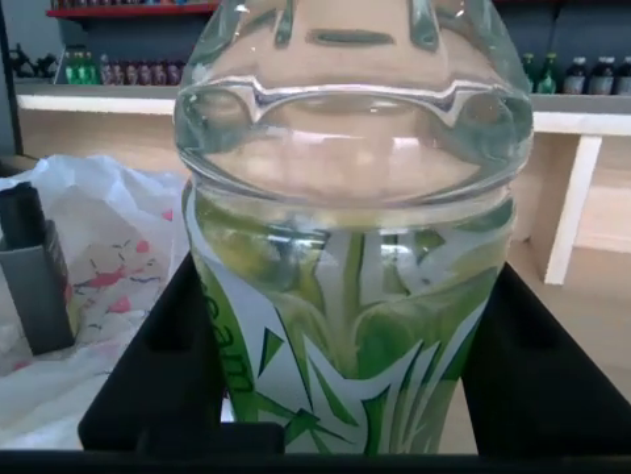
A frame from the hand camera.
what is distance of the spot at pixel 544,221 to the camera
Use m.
0.476 meters

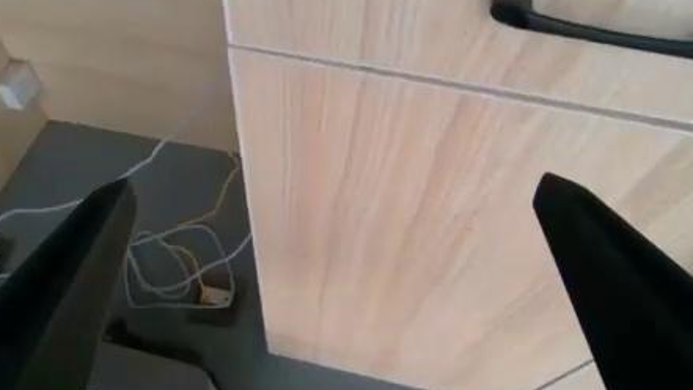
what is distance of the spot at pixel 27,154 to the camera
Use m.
1.231 meters

